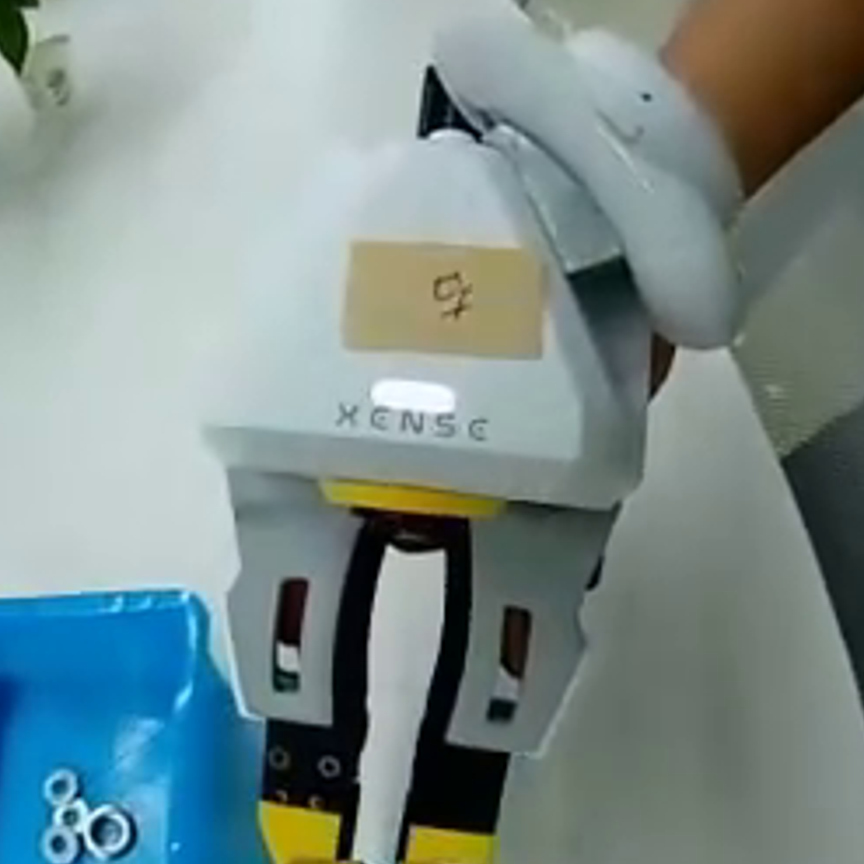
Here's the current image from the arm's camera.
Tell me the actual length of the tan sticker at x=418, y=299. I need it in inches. around 1.0 in
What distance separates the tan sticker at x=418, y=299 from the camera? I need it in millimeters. around 91 mm
